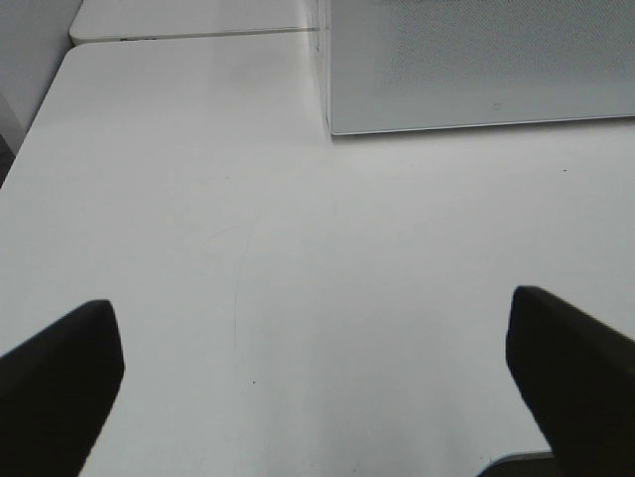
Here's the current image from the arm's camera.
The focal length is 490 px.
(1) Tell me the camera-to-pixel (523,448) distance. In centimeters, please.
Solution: Roughly 33.2 centimetres
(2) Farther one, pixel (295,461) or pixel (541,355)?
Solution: Pixel (295,461)
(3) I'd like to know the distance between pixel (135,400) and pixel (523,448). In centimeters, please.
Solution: Roughly 27.4 centimetres
